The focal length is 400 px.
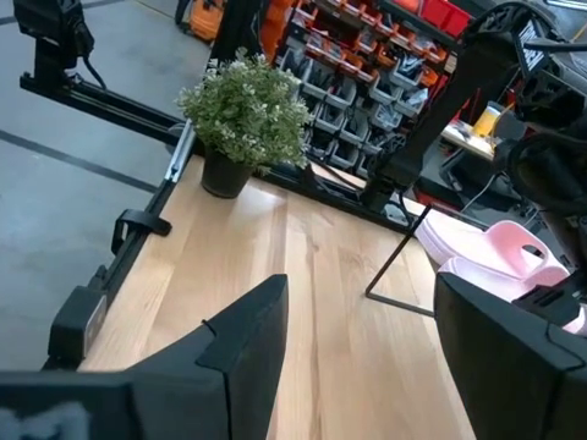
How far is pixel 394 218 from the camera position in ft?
2.60

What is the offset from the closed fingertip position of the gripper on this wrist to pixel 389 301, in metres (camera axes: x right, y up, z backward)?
(0.133, -0.108, -0.497)

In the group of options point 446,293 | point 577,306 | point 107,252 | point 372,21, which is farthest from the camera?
point 372,21

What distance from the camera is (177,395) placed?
0.04 meters

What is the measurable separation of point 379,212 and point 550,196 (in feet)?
1.58

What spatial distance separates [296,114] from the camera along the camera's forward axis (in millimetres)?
565

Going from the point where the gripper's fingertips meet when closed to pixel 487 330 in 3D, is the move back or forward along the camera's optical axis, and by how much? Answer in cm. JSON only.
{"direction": "back", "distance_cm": 3.5}

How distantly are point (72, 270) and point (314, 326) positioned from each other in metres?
1.22

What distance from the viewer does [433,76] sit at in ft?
7.21

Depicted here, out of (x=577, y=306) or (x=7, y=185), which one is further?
(x=7, y=185)

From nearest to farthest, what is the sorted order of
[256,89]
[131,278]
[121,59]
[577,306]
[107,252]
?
[577,306] < [131,278] < [256,89] < [107,252] < [121,59]

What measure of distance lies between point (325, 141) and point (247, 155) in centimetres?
191.9

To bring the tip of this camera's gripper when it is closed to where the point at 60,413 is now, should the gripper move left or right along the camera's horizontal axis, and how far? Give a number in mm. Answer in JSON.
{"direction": "left", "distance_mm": 39}

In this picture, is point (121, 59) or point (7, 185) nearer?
point (7, 185)

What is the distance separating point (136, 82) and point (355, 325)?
2.79 meters

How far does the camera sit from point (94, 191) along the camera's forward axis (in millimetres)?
1795

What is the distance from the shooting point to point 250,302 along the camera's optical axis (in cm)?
8.5

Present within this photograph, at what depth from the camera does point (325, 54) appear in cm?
218.7

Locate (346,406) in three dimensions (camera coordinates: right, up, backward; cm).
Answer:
(5.8, -20.3, -42.1)

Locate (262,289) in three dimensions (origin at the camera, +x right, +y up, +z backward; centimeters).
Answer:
(-0.7, -1.6, -9.4)

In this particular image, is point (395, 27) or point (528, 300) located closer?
point (528, 300)

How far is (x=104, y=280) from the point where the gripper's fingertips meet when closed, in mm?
379

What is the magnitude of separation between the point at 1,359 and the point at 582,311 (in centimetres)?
133.4

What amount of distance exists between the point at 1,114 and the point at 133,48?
1642 millimetres

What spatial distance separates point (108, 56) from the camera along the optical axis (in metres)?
2.96

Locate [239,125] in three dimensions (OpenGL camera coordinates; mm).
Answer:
(-72, 128, -536)

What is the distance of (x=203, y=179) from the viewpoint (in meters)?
0.65
